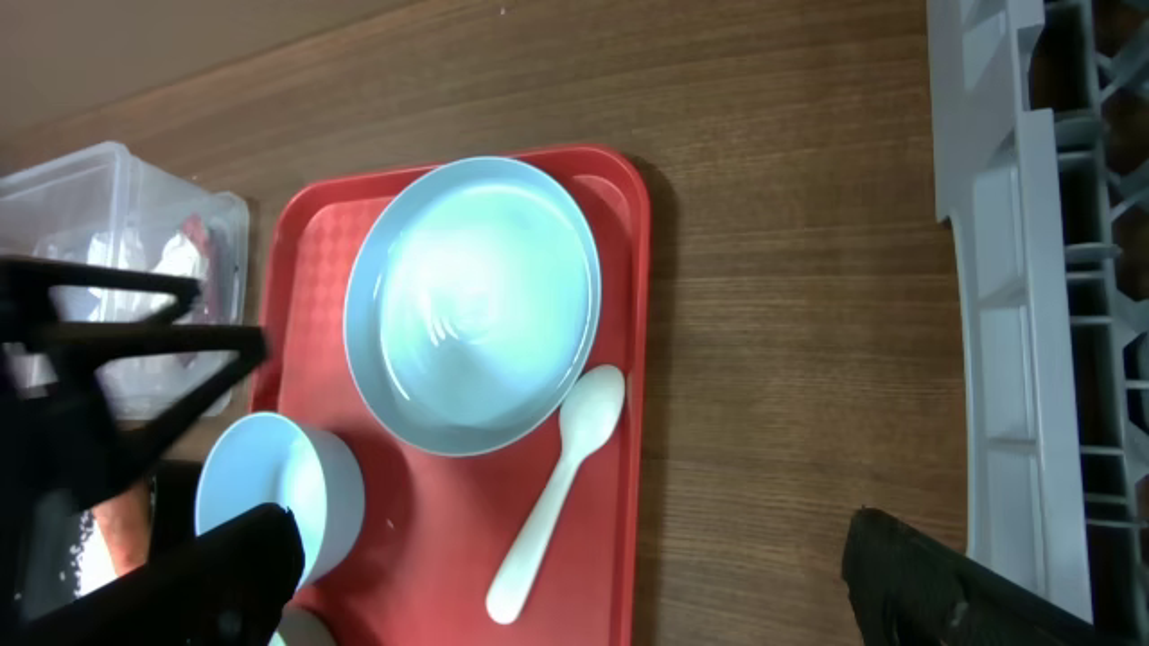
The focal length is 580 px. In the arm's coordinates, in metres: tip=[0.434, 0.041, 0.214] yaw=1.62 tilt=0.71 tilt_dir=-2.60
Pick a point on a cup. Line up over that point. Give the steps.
Cup: at (280, 463)
Spot straight below the gripper: (734, 466)
Gap right in the image: about -0.313 m
Gap up in the image: about -0.010 m
Image right, in the arm's axes = (cos(yaw), sin(yaw)) = (cos(1.62), sin(1.62)) = (-0.049, 0.999)
Image up, in the arm's axes = (-sin(yaw), cos(yaw)) = (-0.999, -0.049)
Move = gap right * image right + gap up * image up = -0.313 * (-0.049, 0.999) + (-0.010) * (-0.999, -0.049) = (0.025, -0.312) m
Target = tip + move = (0.434, 0.041) + (0.025, -0.312) = (0.459, -0.271) m
Distance to move = sqrt(0.025^2 + (-0.312)^2) = 0.313 m
Lined up before the move (within 0.02 m)? 0.313 >= 0.02, so no
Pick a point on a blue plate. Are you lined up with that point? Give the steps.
Blue plate: at (476, 279)
Spot straight below the gripper: (734, 466)
Gap right in the image: about -0.156 m
Gap up in the image: about 0.112 m
Image right, in the arm's axes = (cos(yaw), sin(yaw)) = (cos(1.62), sin(1.62)) = (-0.049, 0.999)
Image up, in the arm's axes = (-sin(yaw), cos(yaw)) = (-0.999, -0.049)
Move = gap right * image right + gap up * image up = -0.156 * (-0.049, 0.999) + 0.112 * (-0.999, -0.049) = (-0.104, -0.161) m
Target = tip + move = (0.434, 0.041) + (-0.104, -0.161) = (0.330, -0.120) m
Distance to move = sqrt((-0.104)^2 + (-0.161)^2) = 0.192 m
Lined up (within 0.02 m)? 0.192 >= 0.02, so no
